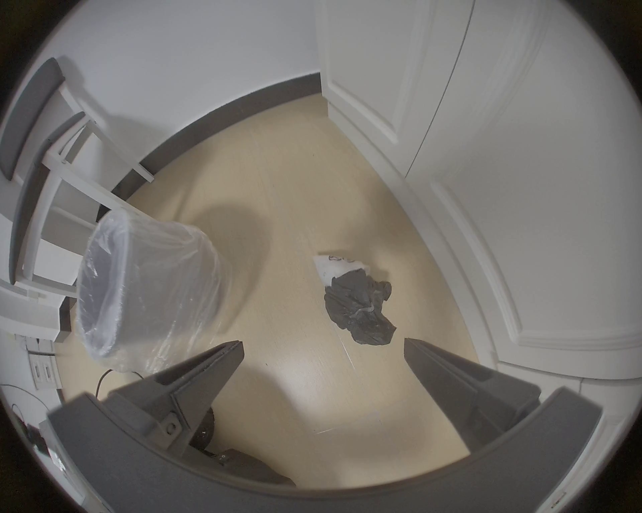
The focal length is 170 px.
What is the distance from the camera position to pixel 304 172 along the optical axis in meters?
0.435

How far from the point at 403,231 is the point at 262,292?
343 millimetres

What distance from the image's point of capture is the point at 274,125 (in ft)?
1.680

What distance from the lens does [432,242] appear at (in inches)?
12.98

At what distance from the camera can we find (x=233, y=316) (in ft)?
1.137

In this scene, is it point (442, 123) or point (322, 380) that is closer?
point (442, 123)

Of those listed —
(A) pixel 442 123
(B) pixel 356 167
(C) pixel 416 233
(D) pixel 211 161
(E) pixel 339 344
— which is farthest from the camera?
(D) pixel 211 161

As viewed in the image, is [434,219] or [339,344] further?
[339,344]

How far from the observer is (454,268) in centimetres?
28.5

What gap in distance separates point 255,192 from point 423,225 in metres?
0.420

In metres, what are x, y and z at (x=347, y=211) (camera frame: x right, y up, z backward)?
(0.063, 0.109, -0.394)

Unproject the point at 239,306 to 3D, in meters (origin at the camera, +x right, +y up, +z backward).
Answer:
(-0.180, -0.106, -0.352)

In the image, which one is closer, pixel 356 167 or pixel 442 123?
pixel 442 123

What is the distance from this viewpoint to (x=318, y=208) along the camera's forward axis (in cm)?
40.2

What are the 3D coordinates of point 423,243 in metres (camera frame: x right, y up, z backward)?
(0.236, 0.033, -0.361)

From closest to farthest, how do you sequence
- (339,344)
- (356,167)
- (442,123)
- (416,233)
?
(442,123) < (339,344) < (416,233) < (356,167)

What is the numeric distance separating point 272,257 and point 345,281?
22.6cm

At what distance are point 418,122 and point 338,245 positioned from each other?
0.900 ft

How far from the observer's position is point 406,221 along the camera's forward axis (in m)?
0.379

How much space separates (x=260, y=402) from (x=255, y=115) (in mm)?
931

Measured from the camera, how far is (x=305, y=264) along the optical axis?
36.7 cm

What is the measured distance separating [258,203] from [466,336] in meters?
0.597

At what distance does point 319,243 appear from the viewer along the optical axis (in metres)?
0.377
